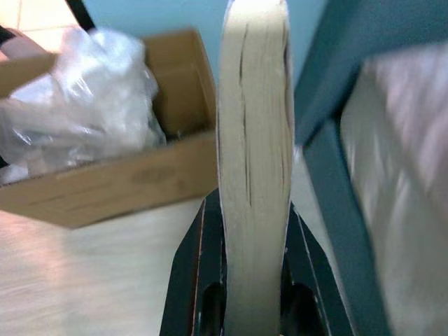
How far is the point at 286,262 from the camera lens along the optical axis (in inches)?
2.71

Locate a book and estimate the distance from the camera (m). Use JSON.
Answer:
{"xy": [253, 140], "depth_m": 0.068}

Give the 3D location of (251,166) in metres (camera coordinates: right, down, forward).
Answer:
(0.006, 0.000, 0.068)

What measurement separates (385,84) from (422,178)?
0.18 meters

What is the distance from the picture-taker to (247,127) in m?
0.07

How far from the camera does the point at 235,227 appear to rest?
6.8 cm

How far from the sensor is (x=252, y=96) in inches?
2.70

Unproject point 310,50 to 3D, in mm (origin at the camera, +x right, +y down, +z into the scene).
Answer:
(175, -239, 592)

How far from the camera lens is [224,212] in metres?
0.07

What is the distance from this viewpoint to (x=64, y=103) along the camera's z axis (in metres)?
0.45

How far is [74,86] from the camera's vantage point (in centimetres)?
43.5

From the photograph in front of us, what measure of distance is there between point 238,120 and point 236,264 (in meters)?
0.04

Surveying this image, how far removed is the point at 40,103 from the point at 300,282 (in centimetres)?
51.4

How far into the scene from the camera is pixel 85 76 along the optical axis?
43.5cm

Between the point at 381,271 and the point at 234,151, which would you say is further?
the point at 381,271

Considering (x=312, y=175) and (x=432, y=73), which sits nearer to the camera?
(x=432, y=73)

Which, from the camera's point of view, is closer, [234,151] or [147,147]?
[234,151]

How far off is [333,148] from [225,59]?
69.5cm
